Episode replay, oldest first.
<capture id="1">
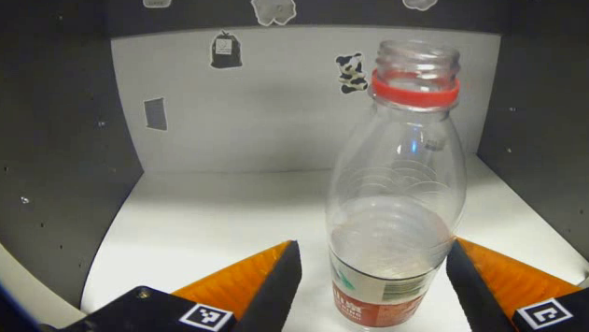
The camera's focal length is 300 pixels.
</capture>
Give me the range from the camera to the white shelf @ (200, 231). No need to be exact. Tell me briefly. I'd estimate 31 cm.
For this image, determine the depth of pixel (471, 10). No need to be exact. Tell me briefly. About 26 cm from the camera.
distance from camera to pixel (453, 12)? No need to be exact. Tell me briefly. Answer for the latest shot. Somewhere near 26 cm.
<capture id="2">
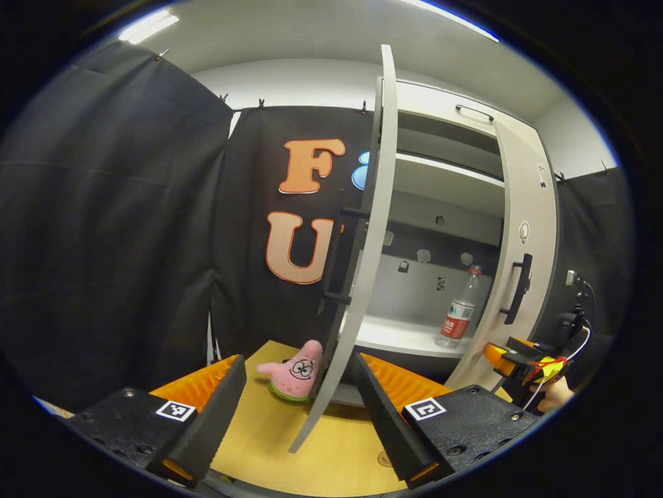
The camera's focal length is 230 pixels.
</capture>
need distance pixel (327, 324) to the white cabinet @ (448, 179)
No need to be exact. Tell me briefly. The distance is about 77 cm.
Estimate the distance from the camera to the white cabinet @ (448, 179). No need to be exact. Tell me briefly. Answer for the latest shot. The white cabinet @ (448, 179) sits about 48 cm away.
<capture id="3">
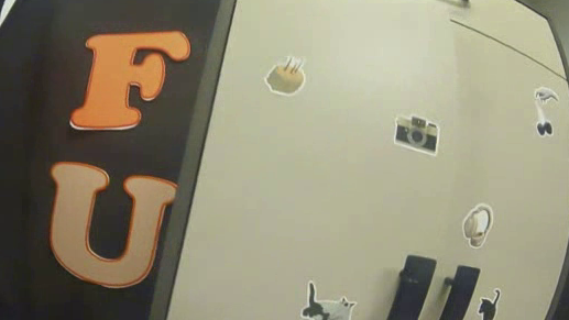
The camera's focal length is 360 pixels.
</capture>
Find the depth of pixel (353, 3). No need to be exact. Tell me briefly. Looks like 38 cm.
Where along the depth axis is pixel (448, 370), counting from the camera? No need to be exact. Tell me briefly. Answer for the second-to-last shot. I'd estimate 56 cm.
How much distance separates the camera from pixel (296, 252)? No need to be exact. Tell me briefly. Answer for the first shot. The depth is 16 cm.
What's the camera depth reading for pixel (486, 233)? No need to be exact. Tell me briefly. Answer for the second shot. Around 65 cm.
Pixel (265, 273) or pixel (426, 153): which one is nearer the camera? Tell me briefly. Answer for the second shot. Pixel (426, 153) is nearer the lens.
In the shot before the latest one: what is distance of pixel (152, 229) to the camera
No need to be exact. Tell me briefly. About 56 cm.
